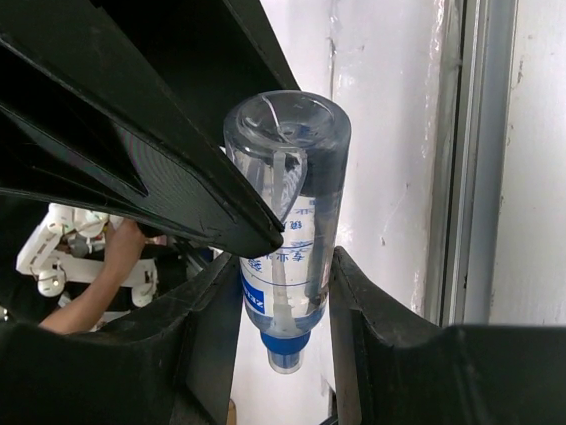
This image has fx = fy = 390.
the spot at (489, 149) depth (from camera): 238 mm
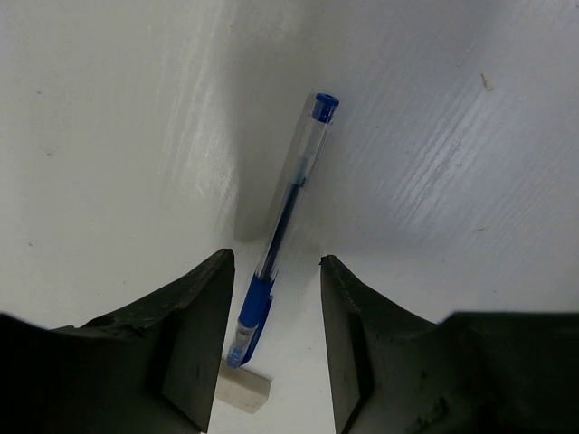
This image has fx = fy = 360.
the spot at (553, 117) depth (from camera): 119 mm
